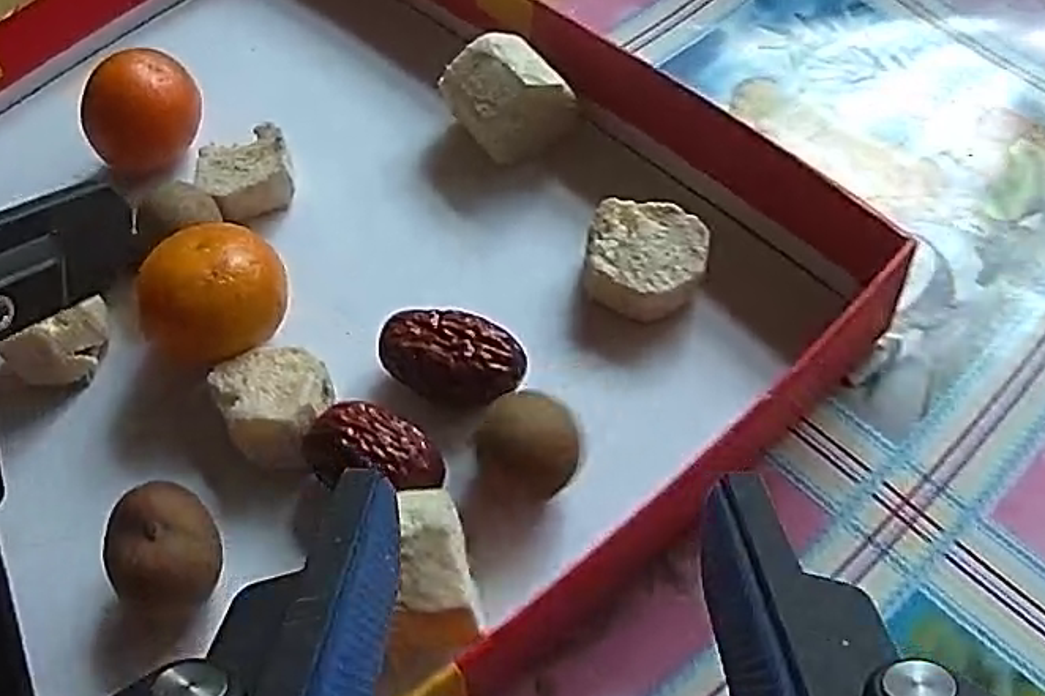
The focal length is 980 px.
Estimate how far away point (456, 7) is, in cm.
28.3
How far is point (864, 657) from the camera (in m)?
0.081
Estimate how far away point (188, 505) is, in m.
0.170
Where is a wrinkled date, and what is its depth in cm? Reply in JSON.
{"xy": [452, 357], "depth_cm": 19.3}
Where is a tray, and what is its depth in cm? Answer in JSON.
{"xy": [303, 7], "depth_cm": 30.9}
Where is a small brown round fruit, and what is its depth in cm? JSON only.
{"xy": [163, 542], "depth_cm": 16.2}
